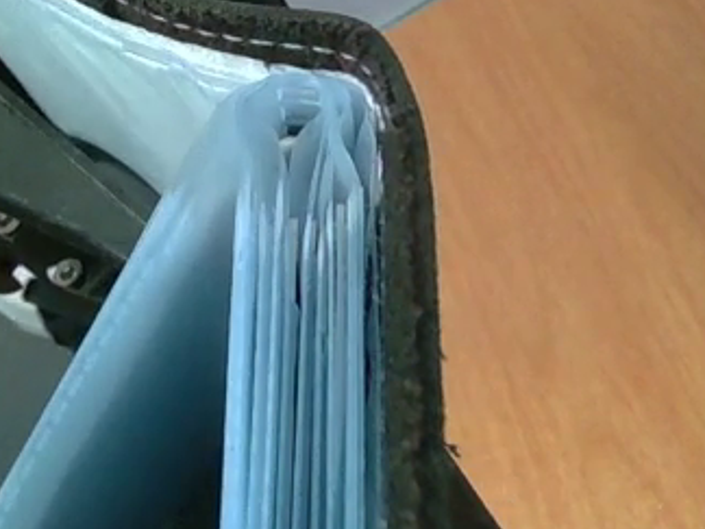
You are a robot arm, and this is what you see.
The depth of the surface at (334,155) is 7 centimetres.
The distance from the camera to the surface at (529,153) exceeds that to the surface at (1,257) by 33 centimetres.
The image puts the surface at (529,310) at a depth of 47 centimetres.
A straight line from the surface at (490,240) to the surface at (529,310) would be 5 centimetres long.
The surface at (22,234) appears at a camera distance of 17 centimetres.
